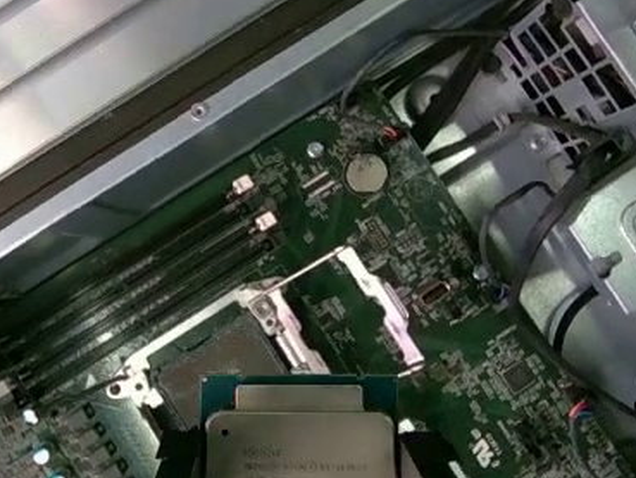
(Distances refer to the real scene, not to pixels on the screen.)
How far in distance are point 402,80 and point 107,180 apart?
208 millimetres

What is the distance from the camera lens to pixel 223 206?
0.332 m

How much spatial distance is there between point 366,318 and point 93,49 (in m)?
0.204

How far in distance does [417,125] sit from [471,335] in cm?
10.8

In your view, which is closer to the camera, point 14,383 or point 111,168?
point 111,168

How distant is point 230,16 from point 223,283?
5.75 inches

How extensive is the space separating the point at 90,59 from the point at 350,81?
0.151 m

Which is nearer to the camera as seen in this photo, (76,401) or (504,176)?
(76,401)

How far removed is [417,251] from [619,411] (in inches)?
4.59

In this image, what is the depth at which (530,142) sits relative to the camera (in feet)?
1.176

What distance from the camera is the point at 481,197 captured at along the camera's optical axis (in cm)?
35.8

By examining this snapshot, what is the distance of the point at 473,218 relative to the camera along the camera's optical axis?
358mm

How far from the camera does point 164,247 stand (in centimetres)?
33.2

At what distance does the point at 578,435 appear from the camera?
0.344m

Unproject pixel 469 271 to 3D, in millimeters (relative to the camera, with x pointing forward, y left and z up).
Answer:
(343, -74, -16)

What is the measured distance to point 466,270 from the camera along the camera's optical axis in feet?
1.125

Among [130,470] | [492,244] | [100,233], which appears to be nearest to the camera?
[100,233]

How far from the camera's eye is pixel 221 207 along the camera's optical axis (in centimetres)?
33.2

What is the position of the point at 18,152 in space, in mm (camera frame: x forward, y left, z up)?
(355, 163, 47)

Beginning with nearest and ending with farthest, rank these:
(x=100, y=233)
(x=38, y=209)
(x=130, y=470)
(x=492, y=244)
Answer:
(x=38, y=209) < (x=100, y=233) < (x=130, y=470) < (x=492, y=244)

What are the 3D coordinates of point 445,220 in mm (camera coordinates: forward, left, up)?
(343, -62, 10)

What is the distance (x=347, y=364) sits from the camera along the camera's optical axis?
0.339 meters

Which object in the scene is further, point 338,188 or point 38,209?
point 338,188
